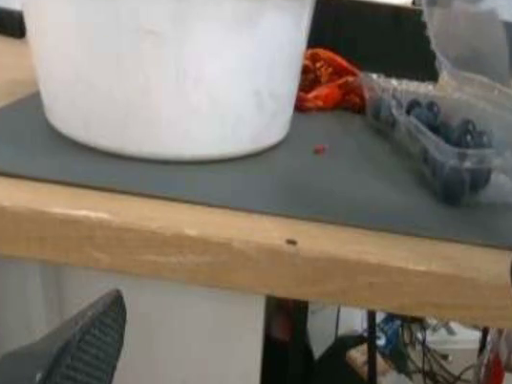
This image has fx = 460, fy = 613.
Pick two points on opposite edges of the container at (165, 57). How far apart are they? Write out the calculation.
Real size ~ 17.8 cm
Edge pixels: (29, 39), (298, 76)
Apparent size = sqrt((298 - 29)**2 + (76 - 39)**2) = 272 px
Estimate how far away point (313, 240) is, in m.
0.240
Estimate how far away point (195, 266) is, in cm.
23.6
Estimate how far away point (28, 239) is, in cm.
23.6
